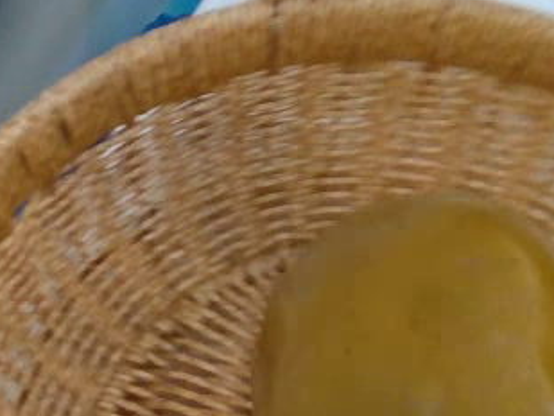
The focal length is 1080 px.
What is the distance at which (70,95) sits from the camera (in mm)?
298

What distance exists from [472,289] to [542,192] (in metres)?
0.199

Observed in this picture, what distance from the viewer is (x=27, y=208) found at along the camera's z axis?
303mm

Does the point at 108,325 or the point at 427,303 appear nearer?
the point at 427,303

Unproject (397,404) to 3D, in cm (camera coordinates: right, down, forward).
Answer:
(1.6, 2.6, 14.1)

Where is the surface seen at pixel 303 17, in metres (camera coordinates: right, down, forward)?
(0.007, -0.054, 0.314)

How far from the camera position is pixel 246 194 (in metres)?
0.349

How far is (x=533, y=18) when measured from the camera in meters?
0.311

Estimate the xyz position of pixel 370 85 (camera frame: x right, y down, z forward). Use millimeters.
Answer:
(28, -37, 334)

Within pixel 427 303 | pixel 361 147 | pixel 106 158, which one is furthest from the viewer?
pixel 361 147

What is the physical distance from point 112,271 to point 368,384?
200 mm

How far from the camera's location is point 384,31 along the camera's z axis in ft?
1.048

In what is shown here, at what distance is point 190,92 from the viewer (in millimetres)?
320

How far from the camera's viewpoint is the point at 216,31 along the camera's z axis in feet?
1.020

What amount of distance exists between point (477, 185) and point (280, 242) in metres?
0.064

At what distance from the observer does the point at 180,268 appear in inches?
13.51

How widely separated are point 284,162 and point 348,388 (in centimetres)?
20.6

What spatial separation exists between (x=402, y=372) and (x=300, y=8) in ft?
0.613

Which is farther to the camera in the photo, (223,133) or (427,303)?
(223,133)

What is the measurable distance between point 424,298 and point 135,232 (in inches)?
7.84

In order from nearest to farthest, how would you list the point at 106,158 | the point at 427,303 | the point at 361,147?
the point at 427,303, the point at 106,158, the point at 361,147

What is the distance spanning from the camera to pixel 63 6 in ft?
2.363

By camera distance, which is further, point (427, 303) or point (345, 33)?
point (345, 33)
